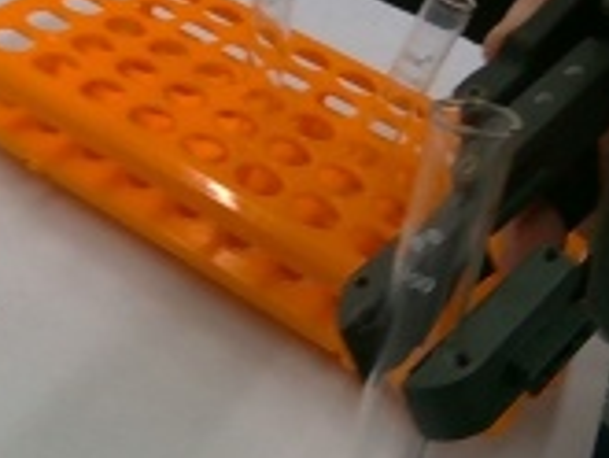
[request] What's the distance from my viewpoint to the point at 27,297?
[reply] Along the camera's viewing axis, the point at 27,297 is 269 mm out.
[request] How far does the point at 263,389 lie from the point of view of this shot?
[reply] In camera coordinates, the point at 263,389 has a depth of 274 mm.
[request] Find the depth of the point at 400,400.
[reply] Seen from the camera, the point at 400,400 lies at a depth of 174 mm.
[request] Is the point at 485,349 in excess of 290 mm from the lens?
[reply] no
